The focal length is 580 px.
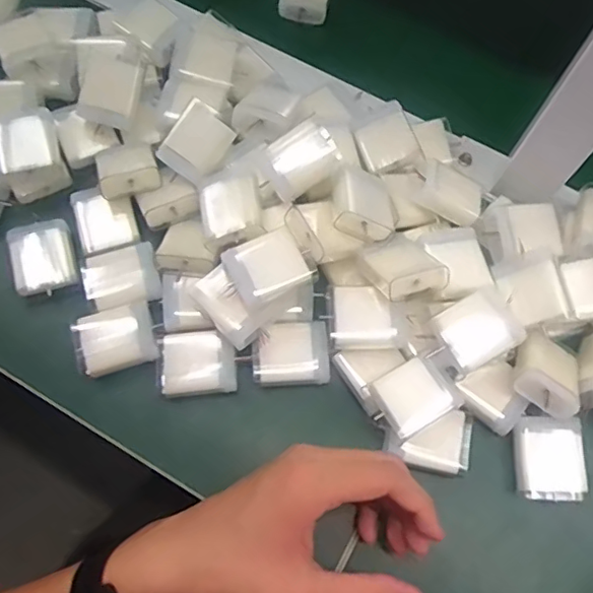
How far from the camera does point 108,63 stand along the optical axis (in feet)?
1.396

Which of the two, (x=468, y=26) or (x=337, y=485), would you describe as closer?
(x=337, y=485)

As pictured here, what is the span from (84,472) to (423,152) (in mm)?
1112

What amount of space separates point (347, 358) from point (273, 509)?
122 mm

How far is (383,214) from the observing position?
1.274ft

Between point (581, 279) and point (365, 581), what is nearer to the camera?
point (365, 581)

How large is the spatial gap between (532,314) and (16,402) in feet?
3.680

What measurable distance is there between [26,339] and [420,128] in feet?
1.069

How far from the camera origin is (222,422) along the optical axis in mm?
387

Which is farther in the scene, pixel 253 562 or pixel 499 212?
pixel 499 212

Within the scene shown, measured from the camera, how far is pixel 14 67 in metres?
0.450

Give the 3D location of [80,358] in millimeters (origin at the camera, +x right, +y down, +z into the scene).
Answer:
(-146, 42, 389)

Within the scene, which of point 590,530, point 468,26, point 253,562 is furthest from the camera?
point 468,26

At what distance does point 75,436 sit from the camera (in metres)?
1.235

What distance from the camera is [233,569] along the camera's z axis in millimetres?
303

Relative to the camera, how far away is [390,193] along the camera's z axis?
16.34 inches

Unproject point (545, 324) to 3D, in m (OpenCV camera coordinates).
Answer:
(0.160, 0.018, 0.370)

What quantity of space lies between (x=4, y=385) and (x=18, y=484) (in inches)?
9.04

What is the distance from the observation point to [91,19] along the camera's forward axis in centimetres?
49.4

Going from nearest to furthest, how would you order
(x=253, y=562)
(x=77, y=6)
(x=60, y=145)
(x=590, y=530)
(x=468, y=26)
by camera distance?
1. (x=253, y=562)
2. (x=590, y=530)
3. (x=60, y=145)
4. (x=77, y=6)
5. (x=468, y=26)

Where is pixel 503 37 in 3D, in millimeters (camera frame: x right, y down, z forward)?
(279, -350, 777)

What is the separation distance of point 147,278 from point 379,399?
7.05 inches

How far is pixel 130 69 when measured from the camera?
1.398ft
